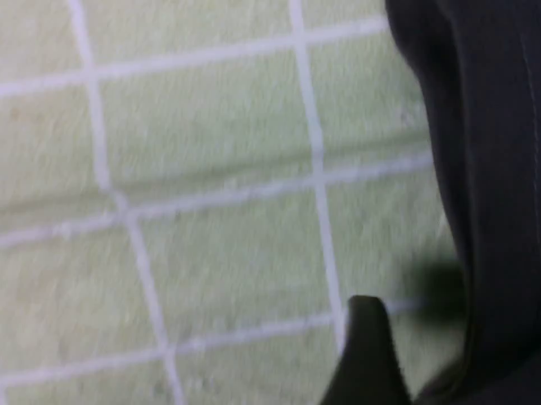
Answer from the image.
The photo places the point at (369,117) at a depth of 4.9 inches.
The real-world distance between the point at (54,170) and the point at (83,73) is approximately 1.0 inches.
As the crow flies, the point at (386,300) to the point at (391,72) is 2.4 inches.
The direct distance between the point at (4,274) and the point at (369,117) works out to 4.0 inches.
